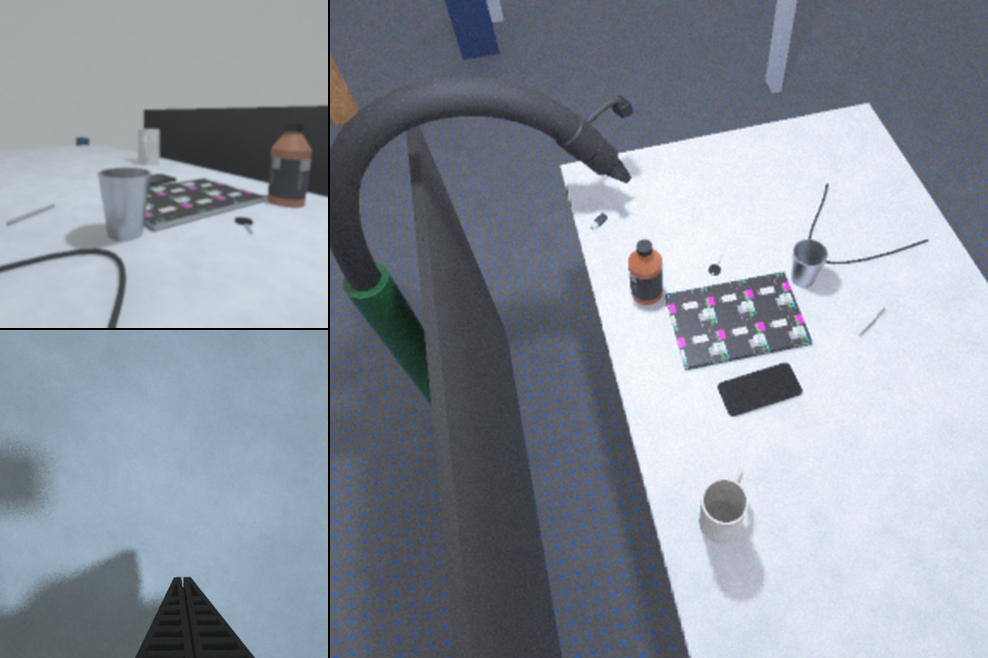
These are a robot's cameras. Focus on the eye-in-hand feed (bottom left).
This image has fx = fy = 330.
camera depth of the spot at pixel (164, 468) = 213mm
depth at the spot at pixel (150, 493) = 208mm
the spot at pixel (199, 345) depth from viewpoint = 231mm
the spot at pixel (123, 396) camera depth = 212mm
the spot at pixel (238, 364) camera distance = 237mm
viewer distance to the spot at pixel (69, 372) = 205mm
the spot at pixel (238, 364) → the spot at pixel (199, 345) length = 31mm
